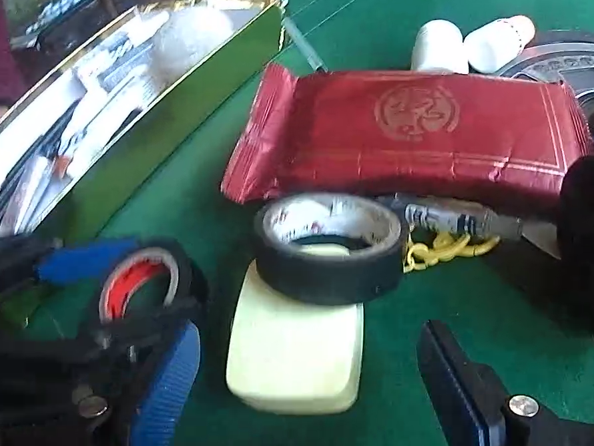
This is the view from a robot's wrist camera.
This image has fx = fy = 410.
To slide the red packet @ (496, 141) away from the tape, which way do I push it, left or right, from the camera's view? -> right
Trimming a strip off just one side edge, which side, right or left, would you crop to cut out the red packet @ (496, 141) but keep the tape? -> right
